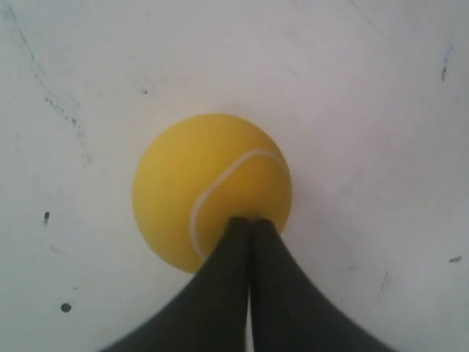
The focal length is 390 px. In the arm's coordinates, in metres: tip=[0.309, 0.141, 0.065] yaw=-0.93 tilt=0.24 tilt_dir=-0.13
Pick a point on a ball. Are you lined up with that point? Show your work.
Ball: pixel (211, 190)
Spot straight below the gripper: (226, 194)
Error right in the image ≈ -0.012 m
Error up in the image ≈ 0.016 m
Image right, in the arm's axes = (cos(yaw), sin(yaw)) = (cos(-0.93), sin(-0.93)) = (0.598, -0.802)
Image up, in the arm's axes = (-sin(yaw), cos(yaw)) = (0.802, 0.598)
Move = error right * image right + error up * image up = -0.012 * (0.598, -0.802) + 0.016 * (0.802, 0.598) = (0.006, 0.019) m
New position = tip + move = (0.309, 0.141) + (0.006, 0.019) = (0.315, 0.160) m
Length of the move = sqrt(0.006^2 + 0.019^2) = 0.01992 m
Lined up (within 0.02 m)? 0.01992 < 0.02, so yes
